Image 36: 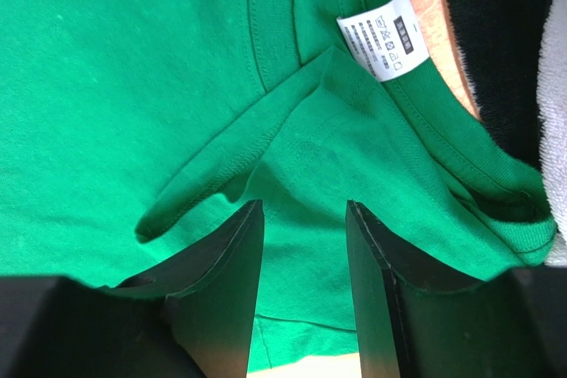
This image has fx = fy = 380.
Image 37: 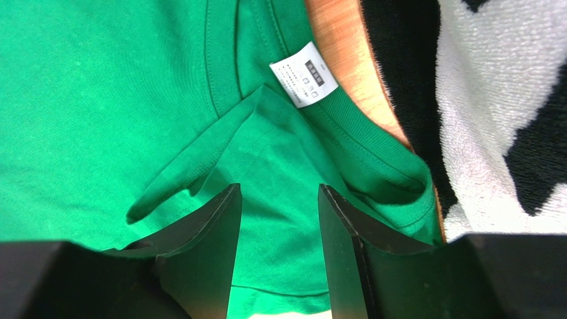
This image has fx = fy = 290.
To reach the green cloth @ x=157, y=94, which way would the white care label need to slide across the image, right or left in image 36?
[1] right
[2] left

2

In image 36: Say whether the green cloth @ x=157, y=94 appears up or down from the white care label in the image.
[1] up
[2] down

2

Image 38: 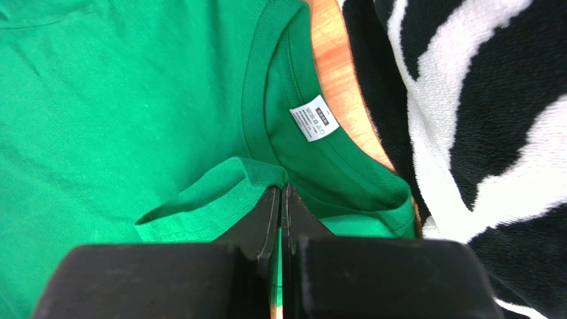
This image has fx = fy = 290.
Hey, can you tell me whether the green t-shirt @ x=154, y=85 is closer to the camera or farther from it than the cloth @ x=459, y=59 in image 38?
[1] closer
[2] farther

2

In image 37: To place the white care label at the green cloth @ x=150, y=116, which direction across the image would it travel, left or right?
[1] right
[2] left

2

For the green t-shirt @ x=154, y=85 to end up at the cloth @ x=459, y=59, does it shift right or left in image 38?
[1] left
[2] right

2

